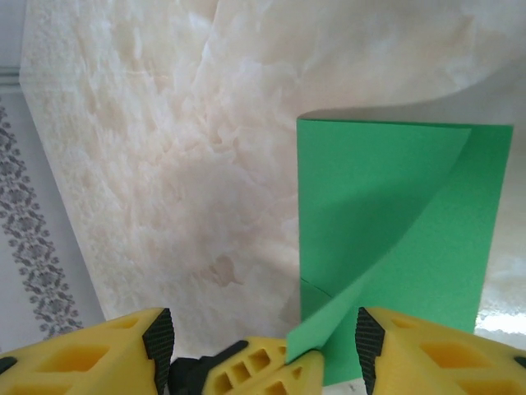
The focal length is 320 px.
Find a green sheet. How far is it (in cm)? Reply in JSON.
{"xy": [399, 197], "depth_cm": 14.2}
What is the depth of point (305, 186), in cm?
18.1
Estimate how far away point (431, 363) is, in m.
0.063
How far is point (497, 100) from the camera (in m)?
0.110
